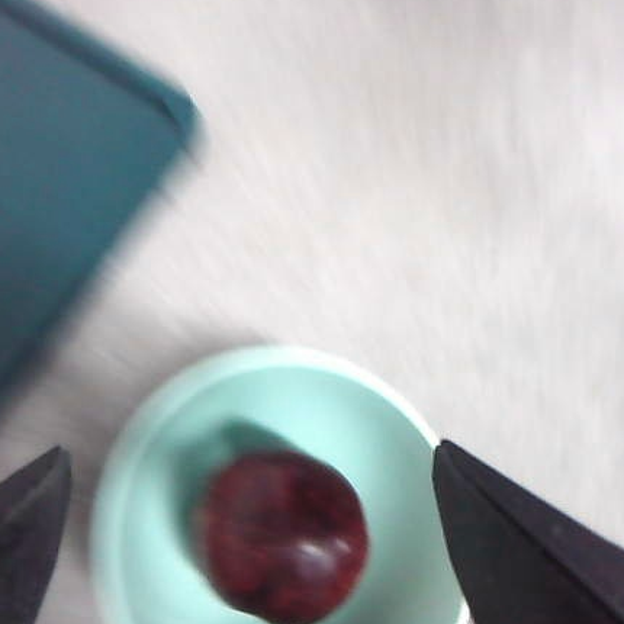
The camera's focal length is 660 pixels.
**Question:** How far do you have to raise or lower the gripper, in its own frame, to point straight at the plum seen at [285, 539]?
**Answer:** down: 2.7 in

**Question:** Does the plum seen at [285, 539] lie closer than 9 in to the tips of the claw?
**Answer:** yes

